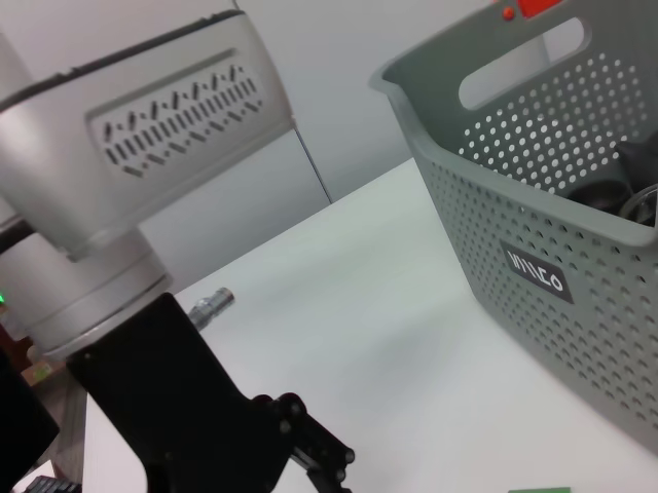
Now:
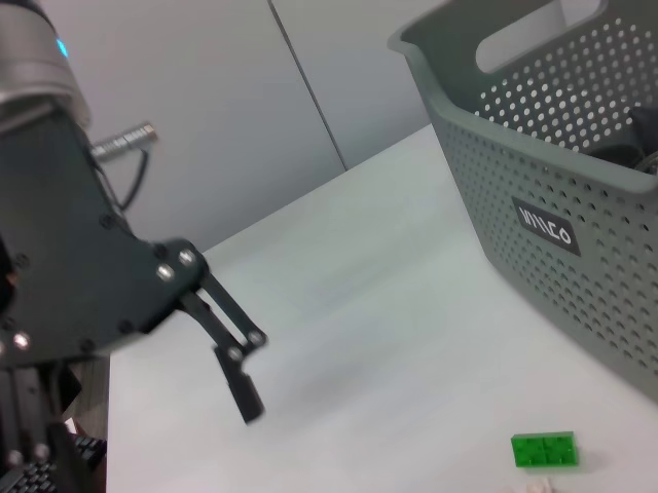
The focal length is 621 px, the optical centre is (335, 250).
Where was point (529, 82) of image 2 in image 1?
[514, 118]
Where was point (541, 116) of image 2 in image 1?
[526, 152]
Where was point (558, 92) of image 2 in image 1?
[543, 128]
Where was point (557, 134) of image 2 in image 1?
[543, 169]
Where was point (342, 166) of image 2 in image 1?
[327, 200]
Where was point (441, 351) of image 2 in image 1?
[430, 398]
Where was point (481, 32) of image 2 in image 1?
[464, 69]
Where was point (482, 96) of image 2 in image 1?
[466, 132]
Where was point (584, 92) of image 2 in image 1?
[569, 127]
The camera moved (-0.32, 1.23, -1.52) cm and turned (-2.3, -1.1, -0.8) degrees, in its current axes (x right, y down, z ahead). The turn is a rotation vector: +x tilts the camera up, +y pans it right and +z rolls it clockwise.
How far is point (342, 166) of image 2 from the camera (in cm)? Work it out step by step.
Same point in image 1: (327, 200)
Lens distortion: small
With the camera's turn undone = (327, 200) rotated by (2.3, 1.1, 0.8) degrees = (340, 175)
Parallax in y = 175 - 166 = 9 px, too small to triangulate
Estimated depth ≈ 84.2 cm
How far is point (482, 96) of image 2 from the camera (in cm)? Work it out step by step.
Same point in image 1: (466, 132)
Lens distortion: small
With the camera's turn undone = (466, 132) rotated by (2.3, 1.1, 0.8) degrees = (482, 107)
Parallax in y = 107 - 96 = 11 px
Pixels from centre = 107 - 250 = -143 px
Depth = (focal length * move down - pixels from centre * move ahead) / parallax = (621 * 1.23 - (-143) * (-1.52)) / 11 = (763.83 - 217.36) / 11 = 546.47 / 11 = 49.7 cm
